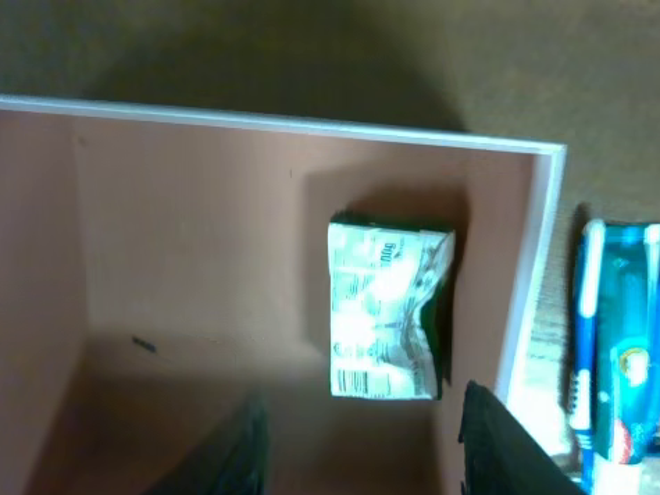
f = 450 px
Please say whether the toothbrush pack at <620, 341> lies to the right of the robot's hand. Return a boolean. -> true
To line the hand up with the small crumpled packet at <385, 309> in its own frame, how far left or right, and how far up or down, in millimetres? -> right by 16 millimetres, down by 40 millimetres
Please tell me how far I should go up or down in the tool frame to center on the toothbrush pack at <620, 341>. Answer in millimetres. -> down by 66 millimetres
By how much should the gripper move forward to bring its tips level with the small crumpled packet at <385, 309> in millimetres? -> ~105 millimetres
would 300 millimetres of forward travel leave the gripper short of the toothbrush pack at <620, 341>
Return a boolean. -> false
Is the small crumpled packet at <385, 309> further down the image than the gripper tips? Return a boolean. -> false
